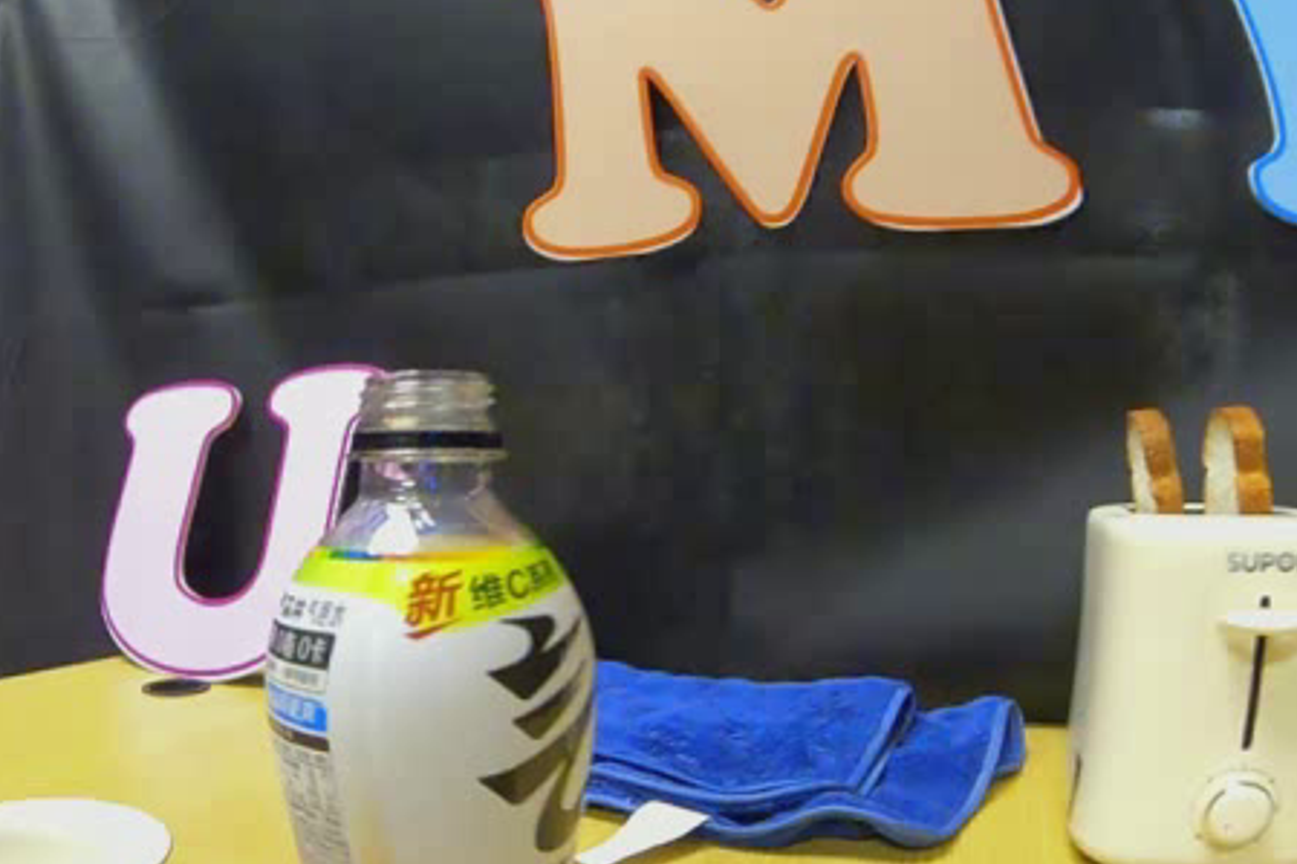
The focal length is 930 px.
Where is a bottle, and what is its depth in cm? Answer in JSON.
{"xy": [426, 663], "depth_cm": 16.3}
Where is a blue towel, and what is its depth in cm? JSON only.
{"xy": [720, 735], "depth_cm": 56.7}
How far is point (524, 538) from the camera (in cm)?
19.0
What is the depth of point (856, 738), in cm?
53.2
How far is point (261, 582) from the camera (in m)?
0.830
